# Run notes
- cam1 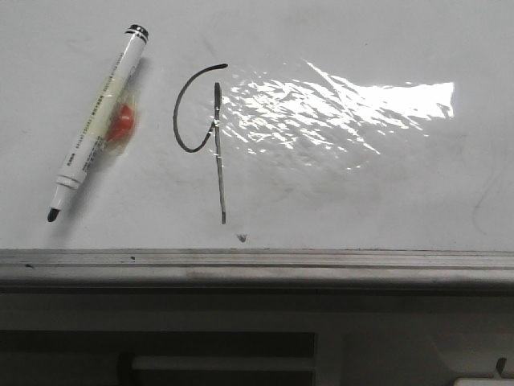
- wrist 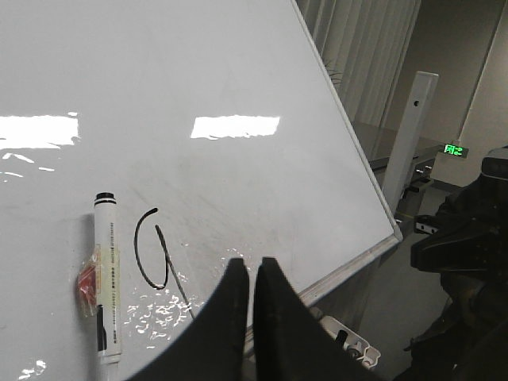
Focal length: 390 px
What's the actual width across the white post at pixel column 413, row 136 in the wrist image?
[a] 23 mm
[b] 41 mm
[b]
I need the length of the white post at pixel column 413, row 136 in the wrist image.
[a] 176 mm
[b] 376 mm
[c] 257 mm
[c]
